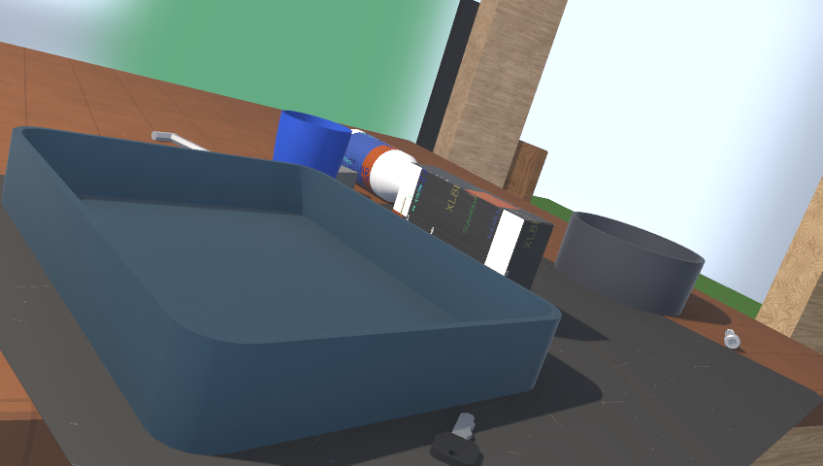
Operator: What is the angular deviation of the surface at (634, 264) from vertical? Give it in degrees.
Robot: Roughly 1°.
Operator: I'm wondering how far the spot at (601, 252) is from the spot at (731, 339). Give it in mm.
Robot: Roughly 130mm.
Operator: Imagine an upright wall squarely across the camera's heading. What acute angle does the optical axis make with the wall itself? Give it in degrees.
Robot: Roughly 76°.
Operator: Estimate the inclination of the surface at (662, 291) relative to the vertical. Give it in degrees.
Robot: Roughly 2°.
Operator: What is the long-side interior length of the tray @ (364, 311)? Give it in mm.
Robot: Roughly 261mm.
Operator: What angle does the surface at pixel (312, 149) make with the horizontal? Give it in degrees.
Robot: Roughly 87°.
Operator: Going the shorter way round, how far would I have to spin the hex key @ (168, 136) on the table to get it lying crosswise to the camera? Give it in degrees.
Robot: Roughly 33°.
